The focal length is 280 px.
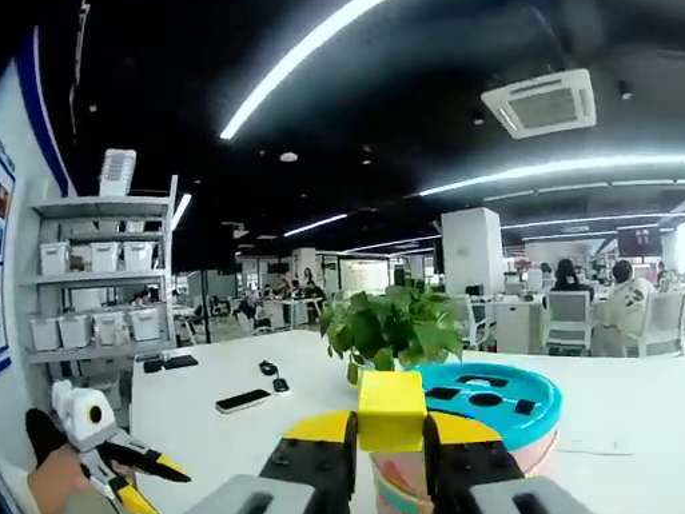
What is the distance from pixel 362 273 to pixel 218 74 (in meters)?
4.49

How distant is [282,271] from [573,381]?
5.98m

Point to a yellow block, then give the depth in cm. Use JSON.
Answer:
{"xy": [393, 410], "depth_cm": 9.9}

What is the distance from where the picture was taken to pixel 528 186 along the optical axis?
3.97 metres

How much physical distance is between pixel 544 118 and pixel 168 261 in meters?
3.29

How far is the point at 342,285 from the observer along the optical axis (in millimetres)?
5731

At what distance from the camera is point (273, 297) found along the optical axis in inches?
239.97

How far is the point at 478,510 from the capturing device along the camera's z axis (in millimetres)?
37

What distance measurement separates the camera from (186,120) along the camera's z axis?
2.33 m

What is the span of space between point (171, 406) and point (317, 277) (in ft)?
17.32

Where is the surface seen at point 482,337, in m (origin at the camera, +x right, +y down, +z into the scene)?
(1.728, 0.977, 3.070)

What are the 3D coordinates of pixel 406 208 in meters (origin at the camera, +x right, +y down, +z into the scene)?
(1.200, -0.930, 5.208)

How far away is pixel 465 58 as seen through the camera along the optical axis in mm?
1621

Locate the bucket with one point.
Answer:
[484, 415]

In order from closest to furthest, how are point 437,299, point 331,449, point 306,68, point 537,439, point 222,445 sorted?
point 331,449 < point 537,439 < point 222,445 < point 437,299 < point 306,68

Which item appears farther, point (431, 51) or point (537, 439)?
point (431, 51)

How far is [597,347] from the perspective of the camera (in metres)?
1.67

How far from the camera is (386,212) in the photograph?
5.41 metres

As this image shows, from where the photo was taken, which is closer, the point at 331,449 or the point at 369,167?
the point at 331,449
